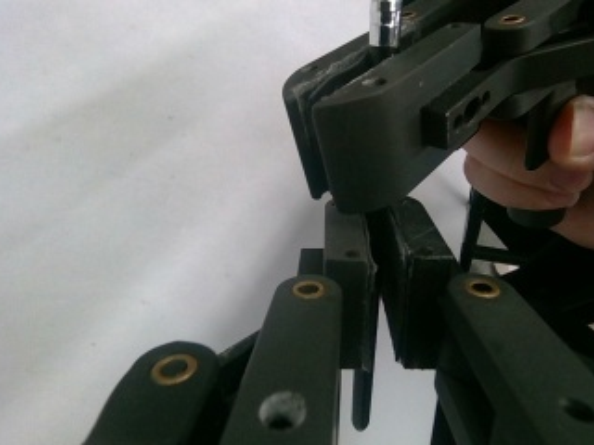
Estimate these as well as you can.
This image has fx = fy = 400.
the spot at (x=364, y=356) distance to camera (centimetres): 8.7
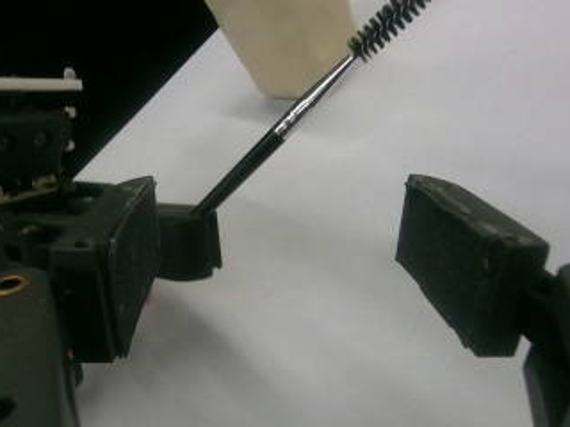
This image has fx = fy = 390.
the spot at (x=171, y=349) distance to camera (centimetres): 24.1
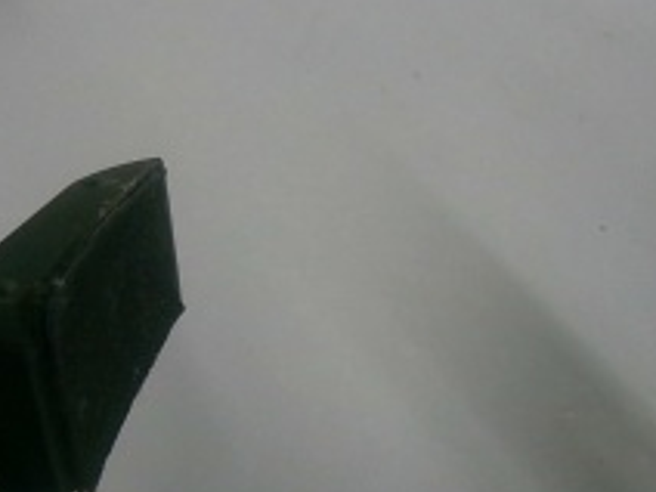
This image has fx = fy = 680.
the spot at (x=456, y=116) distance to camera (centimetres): 17.4
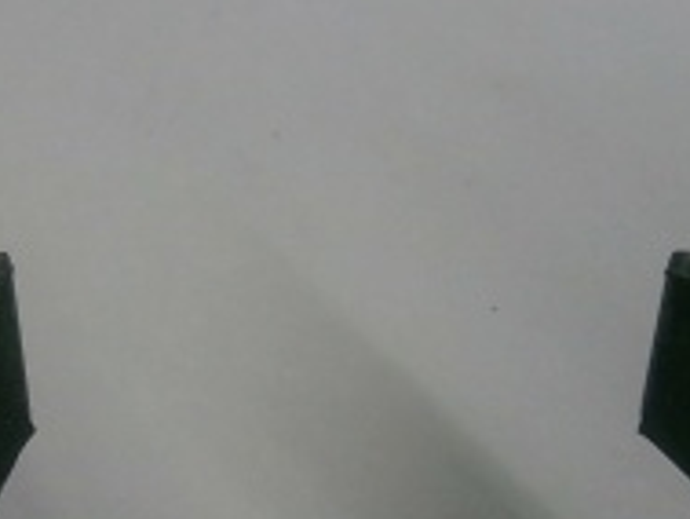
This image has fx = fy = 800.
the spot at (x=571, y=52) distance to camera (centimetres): 19.8
